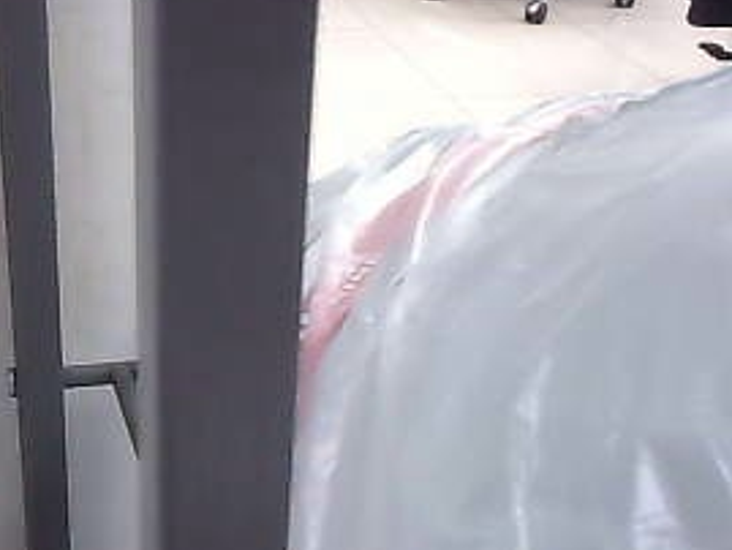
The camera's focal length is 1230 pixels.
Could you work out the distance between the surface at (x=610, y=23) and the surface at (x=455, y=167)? roughly 9.0 feet
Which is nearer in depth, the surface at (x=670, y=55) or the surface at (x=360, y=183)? That would be the surface at (x=360, y=183).
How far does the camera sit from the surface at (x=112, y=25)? 1.6 feet from the camera.
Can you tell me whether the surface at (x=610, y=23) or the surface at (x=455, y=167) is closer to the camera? The surface at (x=455, y=167) is nearer the lens.
